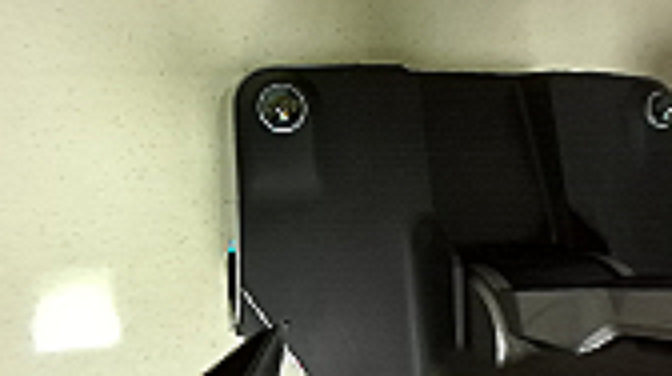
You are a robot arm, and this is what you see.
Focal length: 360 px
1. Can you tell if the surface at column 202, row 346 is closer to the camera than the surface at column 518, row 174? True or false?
False.
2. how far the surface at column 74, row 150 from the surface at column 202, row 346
42.3 centimeters.
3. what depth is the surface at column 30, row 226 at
63.3 centimeters.
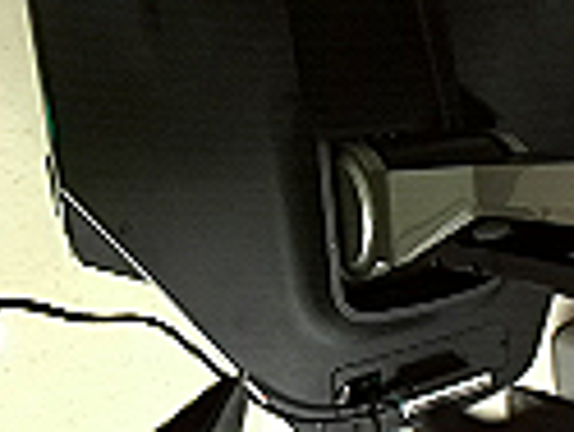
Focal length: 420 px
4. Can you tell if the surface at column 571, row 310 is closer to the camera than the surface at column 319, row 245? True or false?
False.
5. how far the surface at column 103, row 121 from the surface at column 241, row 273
18.3 centimeters.
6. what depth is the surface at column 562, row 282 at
21.6 centimeters.
